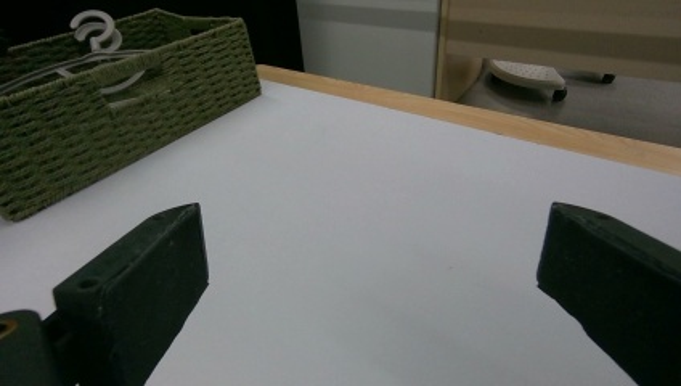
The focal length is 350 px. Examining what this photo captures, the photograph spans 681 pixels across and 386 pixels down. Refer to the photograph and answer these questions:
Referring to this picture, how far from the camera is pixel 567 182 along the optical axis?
1.147 ft

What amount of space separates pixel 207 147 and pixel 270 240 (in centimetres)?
21.5

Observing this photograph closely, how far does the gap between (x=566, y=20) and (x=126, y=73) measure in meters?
1.307

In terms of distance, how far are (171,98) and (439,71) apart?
4.135 feet

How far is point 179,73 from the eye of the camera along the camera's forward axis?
0.472 m

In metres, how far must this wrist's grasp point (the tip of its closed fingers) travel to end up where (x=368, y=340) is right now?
0.164

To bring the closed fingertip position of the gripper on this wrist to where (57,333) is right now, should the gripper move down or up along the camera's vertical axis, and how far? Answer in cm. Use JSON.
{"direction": "down", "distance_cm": 1.7}

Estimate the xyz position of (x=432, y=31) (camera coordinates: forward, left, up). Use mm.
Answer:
(1396, -373, 647)

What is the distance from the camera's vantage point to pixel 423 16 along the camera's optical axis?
138.2 cm

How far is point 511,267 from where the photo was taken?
279mm

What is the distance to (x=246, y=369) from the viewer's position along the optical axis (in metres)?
0.236

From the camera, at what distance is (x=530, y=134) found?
439 millimetres

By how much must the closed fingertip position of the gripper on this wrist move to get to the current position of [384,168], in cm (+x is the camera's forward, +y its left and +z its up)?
(28.5, -4.2, 3.4)

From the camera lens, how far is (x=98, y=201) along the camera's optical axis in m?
0.402

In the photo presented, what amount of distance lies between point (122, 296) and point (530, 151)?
424 millimetres

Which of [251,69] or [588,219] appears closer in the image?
[588,219]

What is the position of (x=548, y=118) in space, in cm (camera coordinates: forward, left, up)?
(154.6, -92.9, 33.1)

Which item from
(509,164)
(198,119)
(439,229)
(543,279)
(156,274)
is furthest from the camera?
(198,119)

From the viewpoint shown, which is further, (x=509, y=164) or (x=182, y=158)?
(x=182, y=158)

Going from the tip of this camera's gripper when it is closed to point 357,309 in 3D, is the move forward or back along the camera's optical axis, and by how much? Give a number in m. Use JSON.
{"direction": "forward", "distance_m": 0.151}

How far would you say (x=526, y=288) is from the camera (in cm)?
26.3

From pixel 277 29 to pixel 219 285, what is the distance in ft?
4.744

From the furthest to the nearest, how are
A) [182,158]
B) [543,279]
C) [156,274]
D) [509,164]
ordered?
1. [182,158]
2. [509,164]
3. [543,279]
4. [156,274]

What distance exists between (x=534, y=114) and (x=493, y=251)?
1.539 m

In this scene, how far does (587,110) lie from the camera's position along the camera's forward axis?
61.34 inches

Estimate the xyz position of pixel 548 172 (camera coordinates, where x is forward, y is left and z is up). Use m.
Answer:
(0.364, -0.218, 0.021)

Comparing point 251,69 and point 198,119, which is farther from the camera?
point 251,69
